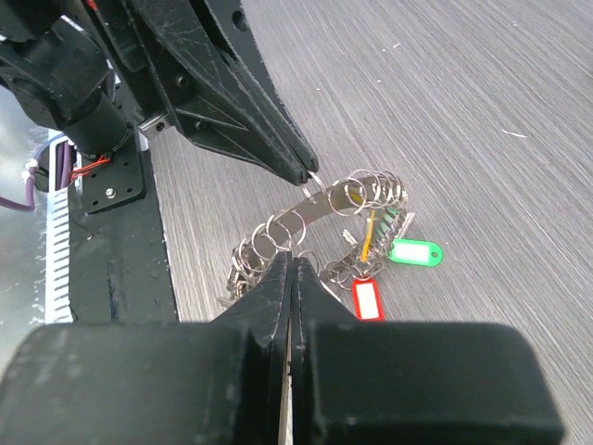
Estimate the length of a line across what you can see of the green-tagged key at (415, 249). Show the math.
True span ≈ 2.1 cm
Opposite edges: (414, 264), (417, 240)
Span in pixels = √((417 - 414)² + (264 - 240)²) = 24 px
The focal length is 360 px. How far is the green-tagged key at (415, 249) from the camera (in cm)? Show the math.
Depth = focal length × true span / span in pixels = 360 × 2.1 / 24 = 31.5 cm
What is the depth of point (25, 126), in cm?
48.4
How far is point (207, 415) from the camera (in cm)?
3.0
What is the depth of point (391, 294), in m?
0.307
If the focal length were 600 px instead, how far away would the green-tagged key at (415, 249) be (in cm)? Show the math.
Depth = focal length × true span / span in pixels = 600 × 2.1 / 24 = 52.5 cm
